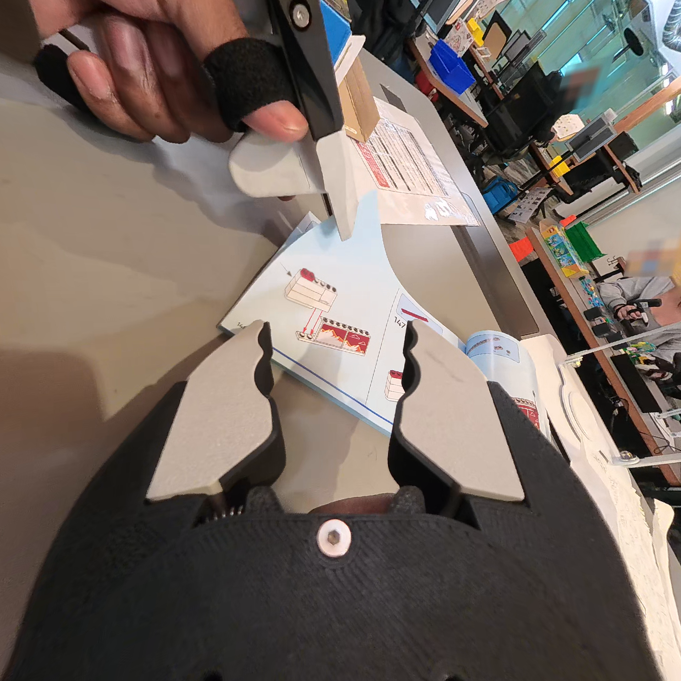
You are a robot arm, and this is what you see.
Operator: From where this photo was taken, how far away is the surface at (x=630, y=67) (centimeters)? Answer in JSON.
Robot: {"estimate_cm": 456.9}
Operator: What's the 3D distance the surface at (x=675, y=393) to the surface at (x=263, y=461) (centimeters)? Answer in JSON.
Robot: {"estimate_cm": 212.0}
Operator: Which object lies further away from the lens, the surface at (x=199, y=47) or the surface at (x=675, y=393)? Answer in JSON.
Robot: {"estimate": "surface at (x=675, y=393)"}
Operator: Compute the depth of the surface at (x=477, y=140) in camera coordinates. [centimeters] Answer in JSON.
Robot: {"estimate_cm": 403.4}
Operator: Depth estimate for the surface at (x=263, y=461), please. [centimeters] Answer in JSON.
Robot: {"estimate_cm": 7.0}
